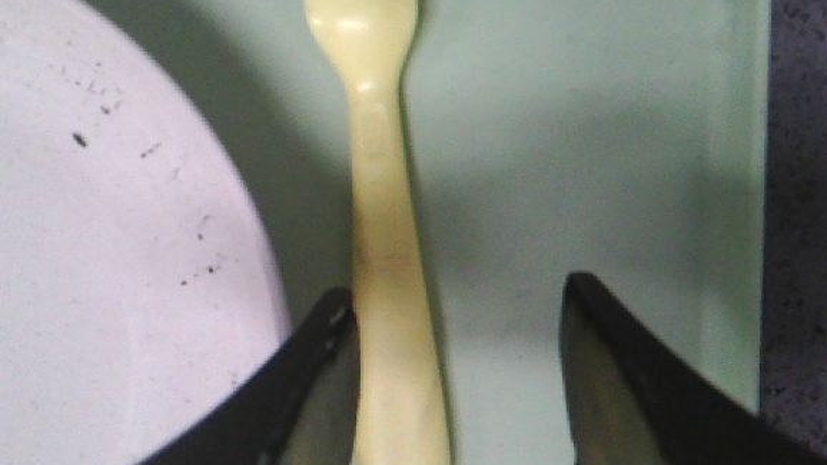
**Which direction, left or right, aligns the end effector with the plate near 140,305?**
Left

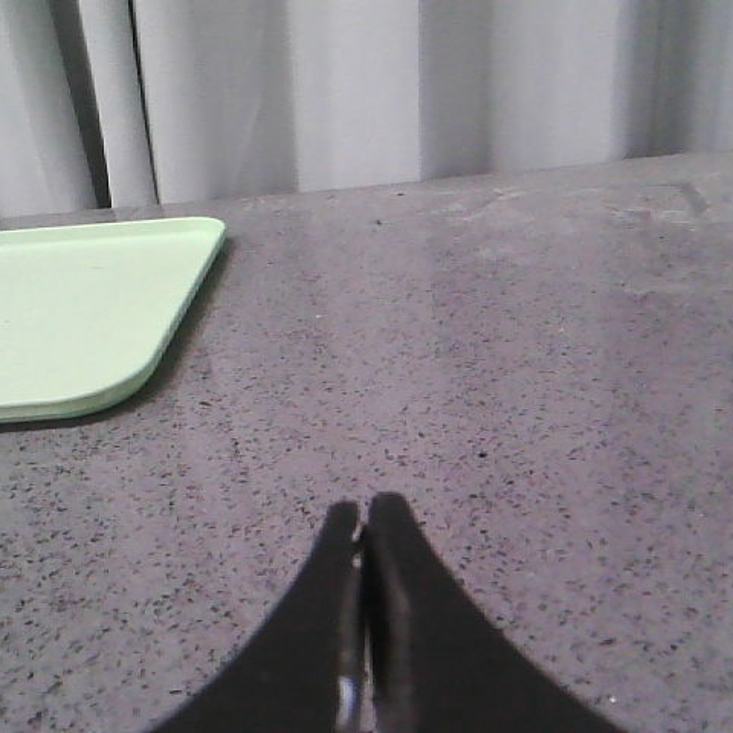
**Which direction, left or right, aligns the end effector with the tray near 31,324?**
Left

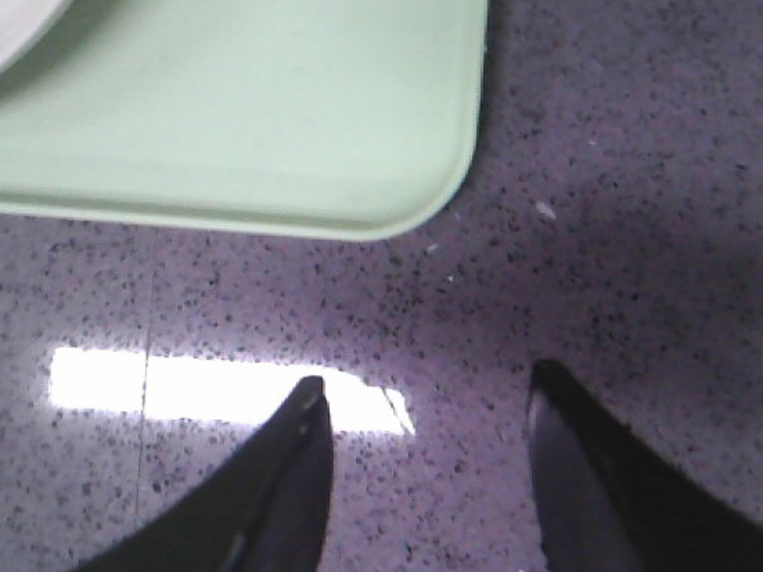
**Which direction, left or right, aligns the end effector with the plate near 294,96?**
Left

